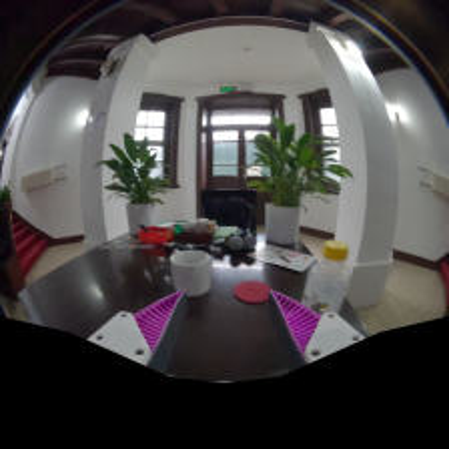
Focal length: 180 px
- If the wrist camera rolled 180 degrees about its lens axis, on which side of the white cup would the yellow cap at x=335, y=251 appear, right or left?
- left
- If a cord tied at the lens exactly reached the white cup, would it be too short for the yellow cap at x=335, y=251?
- no
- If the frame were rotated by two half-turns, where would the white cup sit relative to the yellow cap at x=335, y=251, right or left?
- left
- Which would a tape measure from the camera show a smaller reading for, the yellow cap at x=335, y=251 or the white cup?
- the yellow cap
